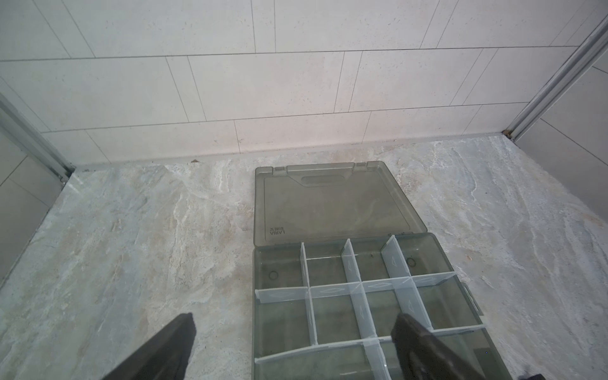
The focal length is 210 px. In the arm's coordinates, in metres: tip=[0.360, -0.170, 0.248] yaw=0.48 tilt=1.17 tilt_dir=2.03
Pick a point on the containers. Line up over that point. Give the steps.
Containers: at (332, 316)
Going straight down, the gripper lands at: (288, 366)
Offset right in the picture ≈ 0.066 m
Offset up in the picture ≈ 0.057 m
Picture right, in the arm's axes = (cos(yaw), sin(yaw)) = (cos(0.48), sin(0.48)) = (0.887, 0.462)
Picture up, in the arm's axes = (-sin(yaw), cos(yaw)) = (-0.462, 0.887)
Move = offset right × picture right + offset up × picture up = 0.066 × (0.887, 0.462) + 0.057 × (-0.462, 0.887) = (0.032, 0.081) m
Target = tip + move = (0.360, -0.170) + (0.032, 0.081) = (0.392, -0.089) m
Distance to move = √(0.032² + 0.081²) = 0.087 m
Lined up to begin with (within 0.02 m)? 0.087 ≥ 0.02, so no
